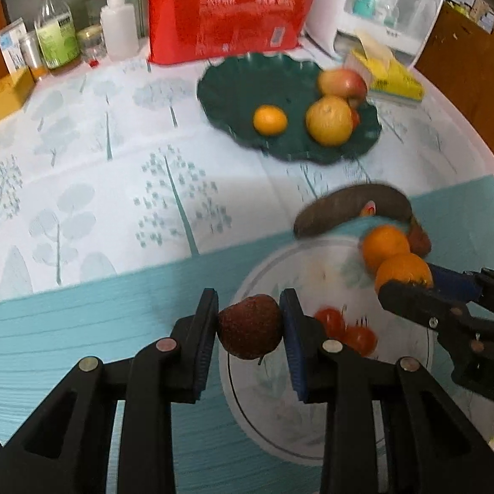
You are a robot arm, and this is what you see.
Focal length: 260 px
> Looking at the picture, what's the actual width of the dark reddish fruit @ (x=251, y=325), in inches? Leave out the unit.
1.1
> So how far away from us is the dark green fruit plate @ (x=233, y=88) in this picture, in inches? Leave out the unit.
12.3
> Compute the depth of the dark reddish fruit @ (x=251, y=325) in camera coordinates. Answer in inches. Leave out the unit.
3.9
